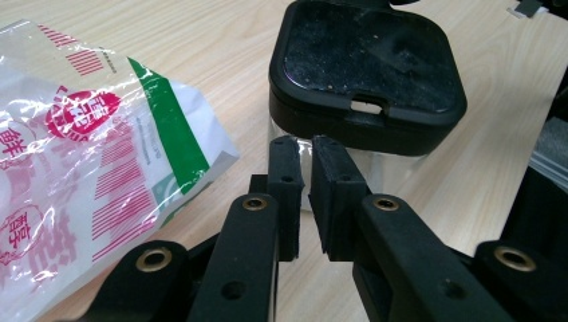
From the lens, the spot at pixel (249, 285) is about 2.0 inches away.
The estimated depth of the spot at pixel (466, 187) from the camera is 7.5 inches.
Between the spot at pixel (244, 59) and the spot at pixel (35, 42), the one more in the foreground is the spot at pixel (35, 42).
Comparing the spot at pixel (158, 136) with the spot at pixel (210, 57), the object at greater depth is the spot at pixel (210, 57).
